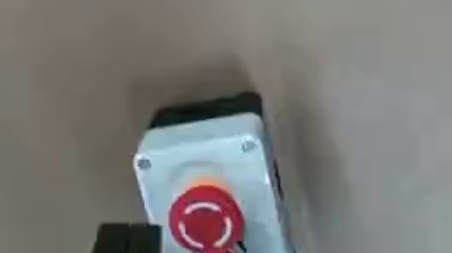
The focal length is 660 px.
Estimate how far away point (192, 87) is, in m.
0.414
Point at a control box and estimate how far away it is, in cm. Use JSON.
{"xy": [204, 160], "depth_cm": 35.4}
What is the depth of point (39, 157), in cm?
44.4
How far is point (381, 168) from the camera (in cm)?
41.3
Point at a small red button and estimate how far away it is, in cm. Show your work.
Location: (204, 216)
Edge pixels: (190, 189), (220, 250)
Size in pixels = √((220 − 190)² + (250 − 189)²) = 68 px
Actual size ≈ 3.6 cm
Depth = focal length × actual size ÷ size in pixels = 660 × 3.6 ÷ 68 = 34.9 cm
